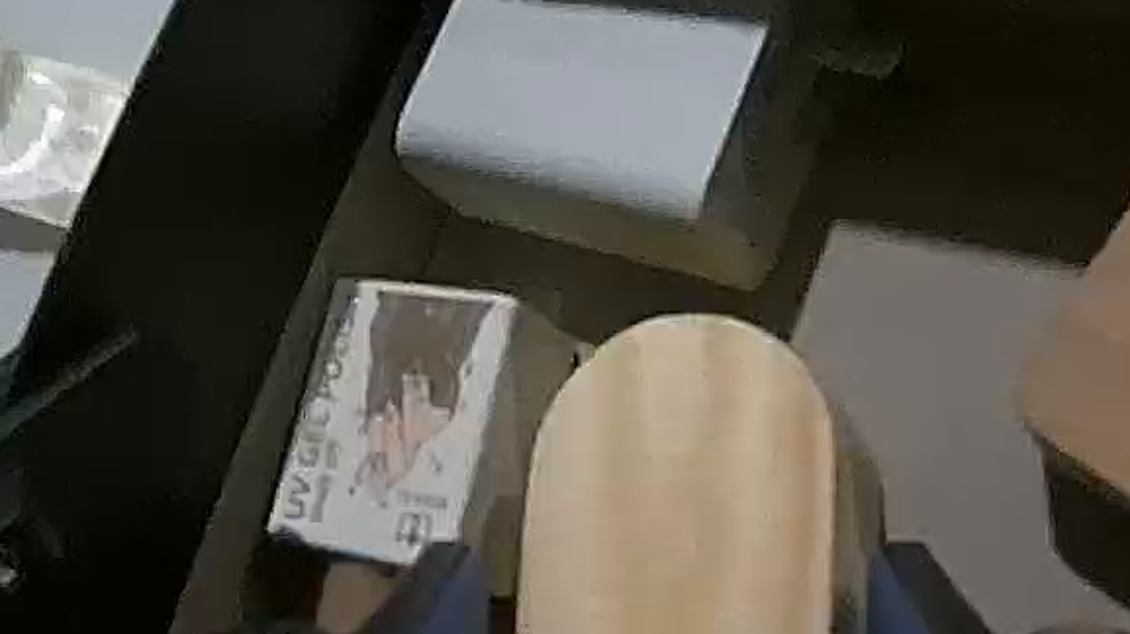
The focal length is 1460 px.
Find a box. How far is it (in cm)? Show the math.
Position in the image: (429, 396)
Edges: (386, 565), (464, 288)
Size in the image = √((464 - 386)² + (565 - 288)²) = 288 px
True size ≈ 3.9 cm
Depth = focal length · true size / size in the image = 1460 · 3.9 / 288 = 19.8 cm
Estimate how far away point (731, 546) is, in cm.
13.0
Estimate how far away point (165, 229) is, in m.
0.179
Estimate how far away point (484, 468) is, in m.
0.183
